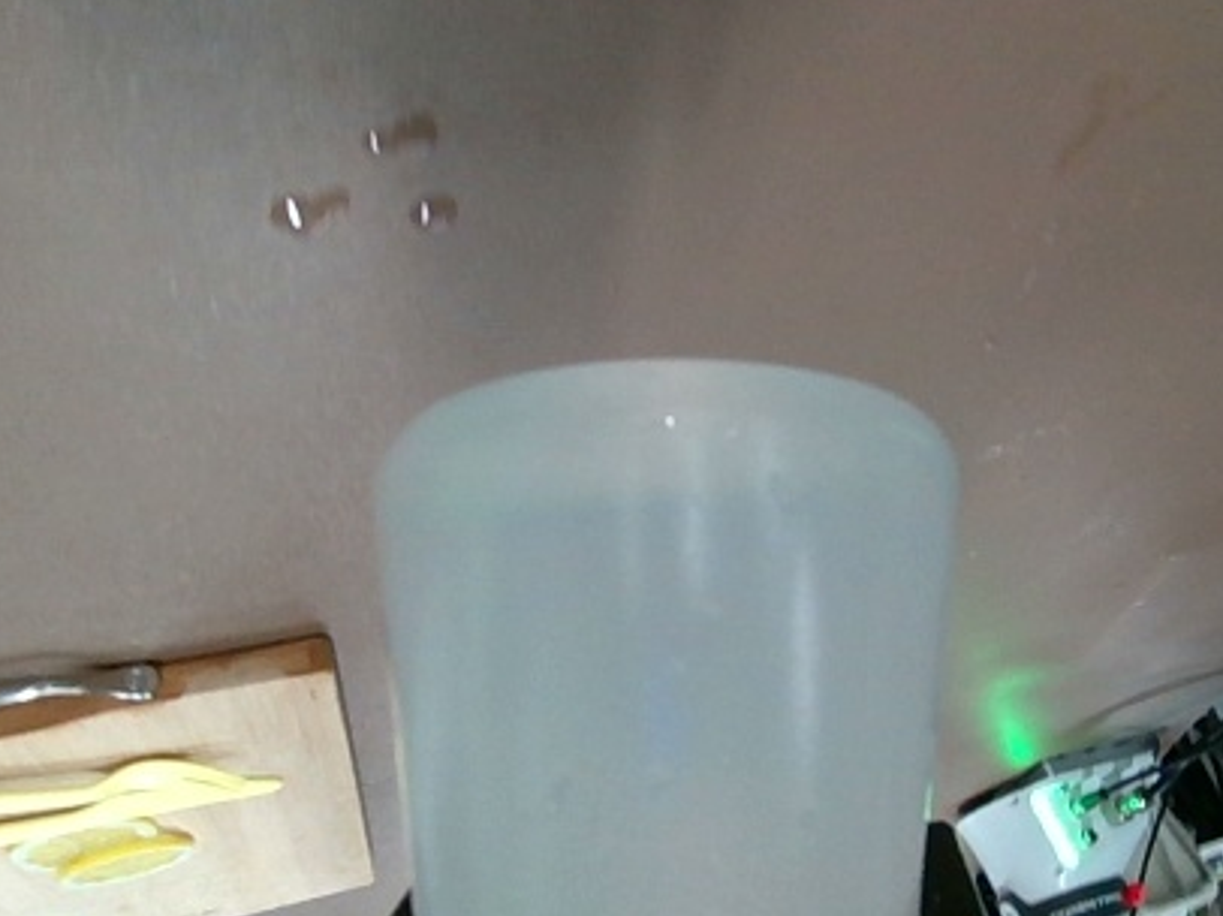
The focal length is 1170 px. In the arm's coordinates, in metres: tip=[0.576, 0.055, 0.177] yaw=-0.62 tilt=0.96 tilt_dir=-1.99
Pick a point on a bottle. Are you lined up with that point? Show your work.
Bottle: at (667, 715)
Spot straight below the gripper: (482, 15)
Error right in the image ≈ 0.001 m
Error up in the image ≈ 0.064 m (measured parallel to the ground, though from here the point appears below the landing spot)
Image right, in the arm's axes = (cos(yaw), sin(yaw)) = (cos(-0.62), sin(-0.62)) = (0.814, -0.581)
Image up, in the arm's axes = (-sin(yaw), cos(yaw)) = (0.581, 0.814)
Move = error right × image right + error up × image up = 0.001 × (0.814, -0.581) + 0.064 × (0.581, 0.814) = (0.038, 0.052) m
Goal = tip + move = (0.576, 0.055) + (0.038, 0.052) = (0.614, 0.107) m
Length of the move = √(0.038² + 0.052²) = 0.064 m
Lined up (within 0.02 m)? 0.064 ≥ 0.02, so no
